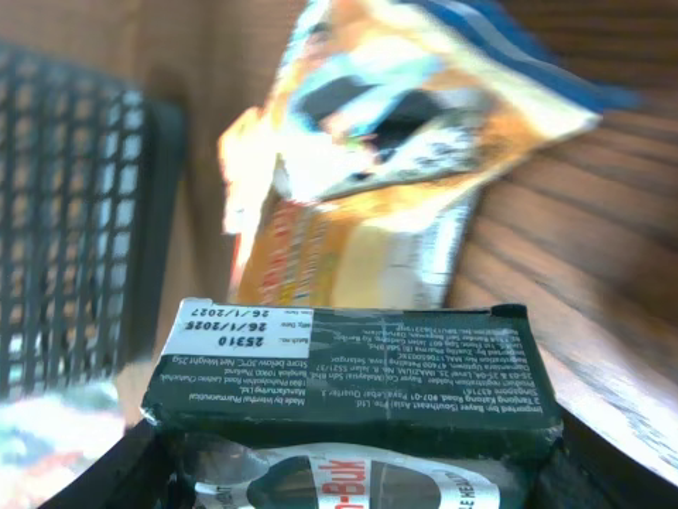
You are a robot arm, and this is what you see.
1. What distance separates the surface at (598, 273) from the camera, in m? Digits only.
0.143
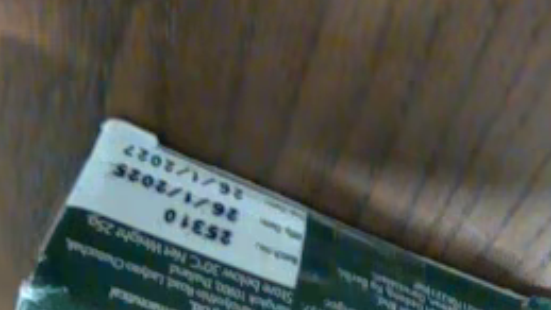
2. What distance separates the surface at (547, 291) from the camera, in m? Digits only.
0.087
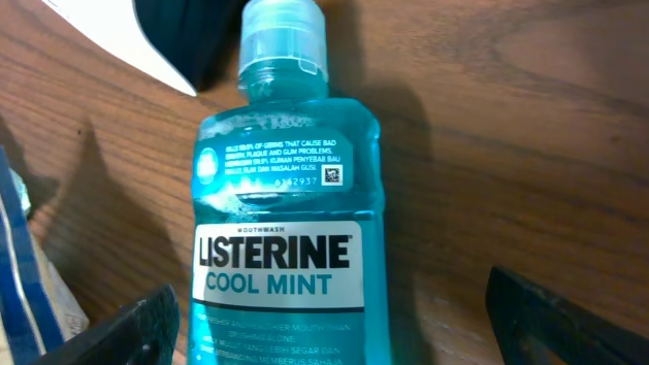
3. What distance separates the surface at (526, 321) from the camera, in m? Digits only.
0.078
